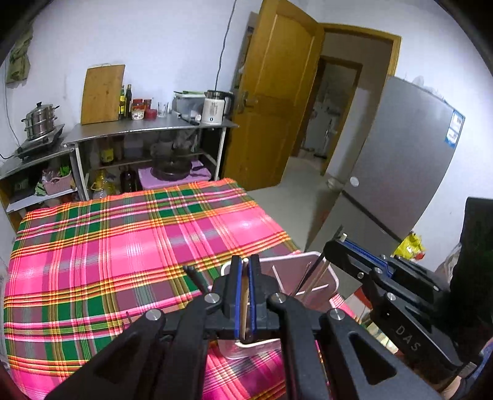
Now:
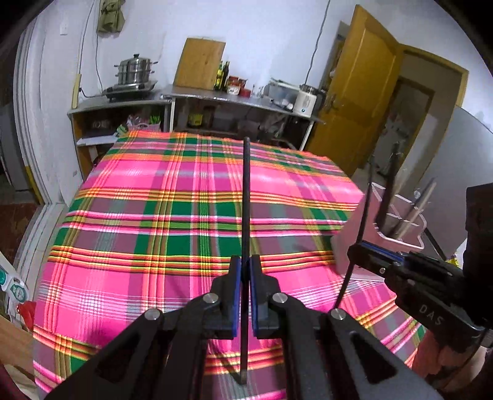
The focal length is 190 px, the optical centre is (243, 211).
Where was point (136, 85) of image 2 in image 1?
[41, 139]
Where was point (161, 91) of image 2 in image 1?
[68, 135]
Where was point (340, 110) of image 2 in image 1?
[255, 107]
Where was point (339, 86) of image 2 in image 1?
[251, 82]
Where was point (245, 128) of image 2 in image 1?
[157, 152]
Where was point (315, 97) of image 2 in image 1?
[223, 101]
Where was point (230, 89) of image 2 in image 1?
[134, 115]
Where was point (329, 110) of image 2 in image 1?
[242, 110]
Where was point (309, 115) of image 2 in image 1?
[219, 122]
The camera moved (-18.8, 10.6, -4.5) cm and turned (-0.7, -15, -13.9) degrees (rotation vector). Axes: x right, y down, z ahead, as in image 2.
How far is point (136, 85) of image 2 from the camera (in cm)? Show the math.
In image 1: (41, 139)
Lens distortion: too large to triangulate
Depth by eye ≈ 82.5 cm
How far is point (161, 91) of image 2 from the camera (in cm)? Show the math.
In image 1: (68, 135)
Lens distortion: too large to triangulate
Depth by eye ≈ 97.1 cm
